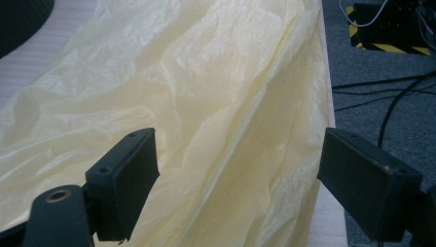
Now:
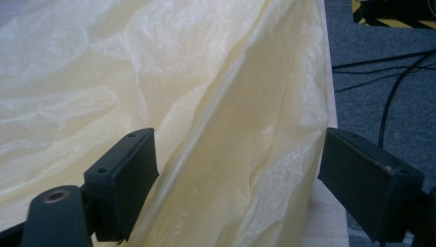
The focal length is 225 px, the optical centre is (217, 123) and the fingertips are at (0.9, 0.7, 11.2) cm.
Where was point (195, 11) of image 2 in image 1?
[219, 45]
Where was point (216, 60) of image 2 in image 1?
[237, 87]
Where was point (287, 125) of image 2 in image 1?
[296, 143]
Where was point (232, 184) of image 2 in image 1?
[255, 189]
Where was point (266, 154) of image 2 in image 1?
[280, 166]
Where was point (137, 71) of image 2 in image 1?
[174, 95]
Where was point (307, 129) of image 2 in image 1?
[314, 147]
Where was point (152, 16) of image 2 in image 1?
[184, 49]
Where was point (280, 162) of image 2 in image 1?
[292, 172]
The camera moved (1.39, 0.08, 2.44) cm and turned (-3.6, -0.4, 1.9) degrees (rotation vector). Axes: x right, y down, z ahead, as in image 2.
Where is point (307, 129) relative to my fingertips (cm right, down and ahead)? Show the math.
Match in image 1: (314, 147)
Lens distortion: small
With the camera's turn undone = (314, 147) rotated by (3.6, 0.4, -1.9) degrees = (316, 130)
Parallax in x = 316 - 307 = 9 px, too small to triangulate
Depth ≈ 10.8 cm
Right of the camera = (x - centre x) × depth / focal length = (307 - 217) × 10.8 / 225 = 4.3 cm
Down from the camera = (y - centre y) × depth / focal length = (129 - 123) × 10.8 / 225 = 0.3 cm
From the fingertips = (right, down, depth) - fingertips = (4.3, 0.3, 10.8) - (0.9, 0.7, 11.2) = (3.4, -0.4, -0.4) cm
Between the fingers? maybe
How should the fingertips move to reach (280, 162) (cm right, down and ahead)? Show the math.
Match in image 1: (292, 172)
Lens distortion: small, but there's too little parallax to triangulate reliably
Depth ≈ 9.9 cm
Right of the camera = (x - centre x) × depth / focal length = (280 - 217) × 9.9 / 225 = 2.8 cm
Down from the camera = (y - centre y) × depth / focal length = (162 - 123) × 9.9 / 225 = 1.7 cm
From the fingertips = (right, down, depth) - fingertips = (2.8, 1.7, 9.9) - (0.9, 0.7, 11.2) = (1.9, 1.0, -1.3) cm
Between the fingers? yes
